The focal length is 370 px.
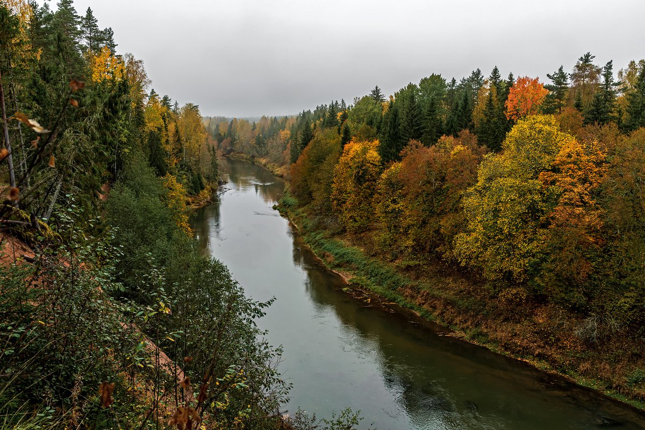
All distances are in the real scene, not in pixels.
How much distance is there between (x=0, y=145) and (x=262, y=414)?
10974mm

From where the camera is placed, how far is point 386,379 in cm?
1977

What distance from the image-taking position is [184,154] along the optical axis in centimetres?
5709

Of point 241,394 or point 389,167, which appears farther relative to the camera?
point 389,167

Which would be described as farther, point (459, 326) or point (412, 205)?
point (412, 205)

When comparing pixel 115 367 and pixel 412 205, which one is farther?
pixel 412 205

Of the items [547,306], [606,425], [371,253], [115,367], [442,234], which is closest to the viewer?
[115,367]

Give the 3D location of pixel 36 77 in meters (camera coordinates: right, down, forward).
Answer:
(-14.75, -7.08, 18.84)

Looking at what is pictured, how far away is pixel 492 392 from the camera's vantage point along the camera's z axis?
737 inches

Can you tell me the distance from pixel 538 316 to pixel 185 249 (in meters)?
21.6

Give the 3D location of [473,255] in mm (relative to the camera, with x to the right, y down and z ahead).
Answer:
(10259, 2752, 24797)

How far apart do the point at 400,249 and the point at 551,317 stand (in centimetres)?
1343

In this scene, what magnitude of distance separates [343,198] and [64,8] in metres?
34.2

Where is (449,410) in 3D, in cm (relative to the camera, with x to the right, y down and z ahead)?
(602, 932, 1739)

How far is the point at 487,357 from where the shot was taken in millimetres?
21625

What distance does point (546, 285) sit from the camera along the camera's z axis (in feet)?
72.5

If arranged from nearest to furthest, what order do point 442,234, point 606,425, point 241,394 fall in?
point 241,394 → point 606,425 → point 442,234

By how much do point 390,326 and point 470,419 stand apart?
8.91 meters

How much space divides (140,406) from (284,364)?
49.1 ft

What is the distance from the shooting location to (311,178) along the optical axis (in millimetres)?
55312

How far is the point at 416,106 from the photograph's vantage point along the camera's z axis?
46656 millimetres

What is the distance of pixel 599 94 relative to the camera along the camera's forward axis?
3127 cm

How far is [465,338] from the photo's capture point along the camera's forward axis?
23.7 meters
